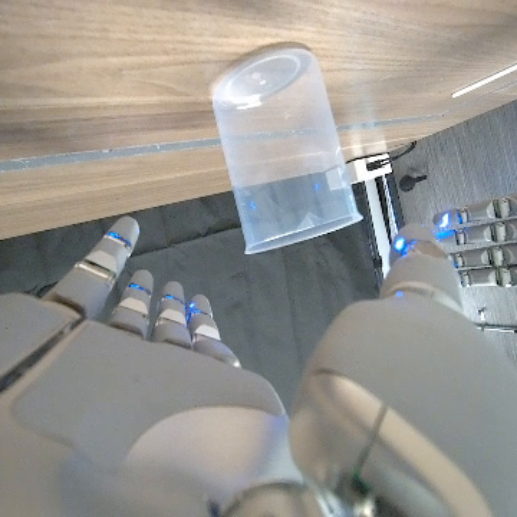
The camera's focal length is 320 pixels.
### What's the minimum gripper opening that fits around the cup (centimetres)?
approximately 6.6 centimeters

